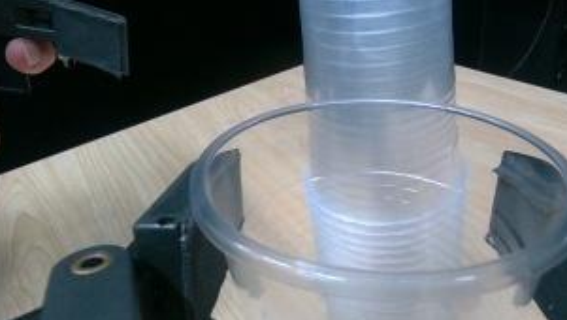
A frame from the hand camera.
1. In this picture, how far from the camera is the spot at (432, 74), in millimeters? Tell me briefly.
The camera is 127 mm from the spot at (432, 74).
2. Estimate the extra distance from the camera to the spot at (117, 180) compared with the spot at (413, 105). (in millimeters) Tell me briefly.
by 270 mm
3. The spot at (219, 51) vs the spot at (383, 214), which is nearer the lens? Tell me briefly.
The spot at (383, 214) is closest.
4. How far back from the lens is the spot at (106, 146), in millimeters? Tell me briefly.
About 451 mm from the camera.
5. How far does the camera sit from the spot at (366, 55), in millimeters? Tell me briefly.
Looks like 126 mm.
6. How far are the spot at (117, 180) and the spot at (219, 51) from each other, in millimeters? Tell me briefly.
My estimate is 664 mm.
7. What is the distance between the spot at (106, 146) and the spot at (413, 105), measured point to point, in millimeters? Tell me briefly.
401 mm
